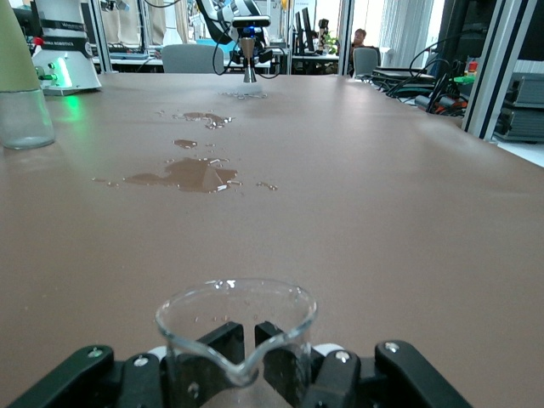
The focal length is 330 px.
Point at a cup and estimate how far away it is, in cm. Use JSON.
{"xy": [236, 333], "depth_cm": 13.9}
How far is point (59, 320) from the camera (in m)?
0.203
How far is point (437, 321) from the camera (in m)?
0.210
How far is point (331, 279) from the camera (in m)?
0.245
